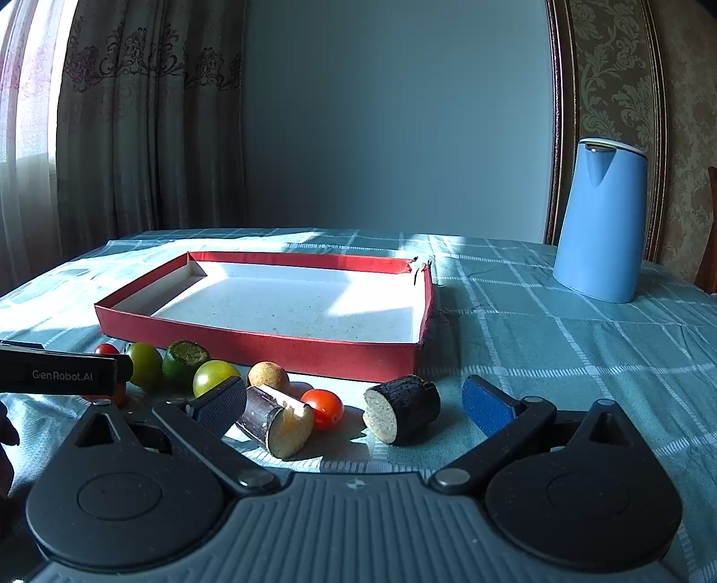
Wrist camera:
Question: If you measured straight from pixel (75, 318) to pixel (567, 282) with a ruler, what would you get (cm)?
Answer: 67.2 centimeters

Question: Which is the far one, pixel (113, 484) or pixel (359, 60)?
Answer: pixel (359, 60)

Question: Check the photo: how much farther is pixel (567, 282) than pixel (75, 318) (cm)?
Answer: 12.9 centimeters

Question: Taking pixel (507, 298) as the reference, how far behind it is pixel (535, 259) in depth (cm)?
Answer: 17.5 centimeters

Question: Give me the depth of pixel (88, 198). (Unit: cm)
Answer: 78.9 centimeters

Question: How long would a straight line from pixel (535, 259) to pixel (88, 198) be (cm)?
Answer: 123.3 centimeters

